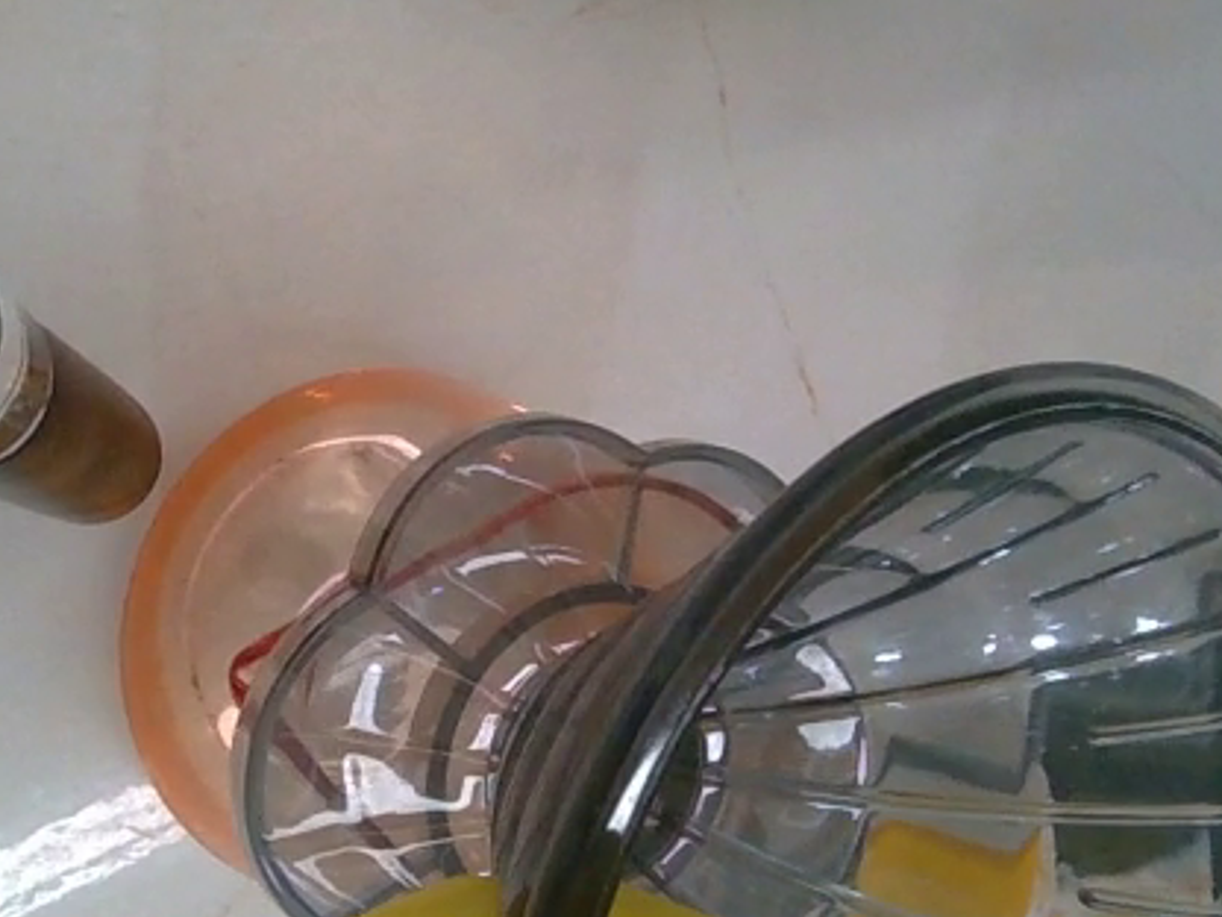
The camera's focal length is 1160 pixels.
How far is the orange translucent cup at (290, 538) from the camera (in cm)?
22.5
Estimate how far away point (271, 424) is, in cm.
22.3
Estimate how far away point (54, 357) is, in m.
0.12
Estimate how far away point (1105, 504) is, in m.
0.12
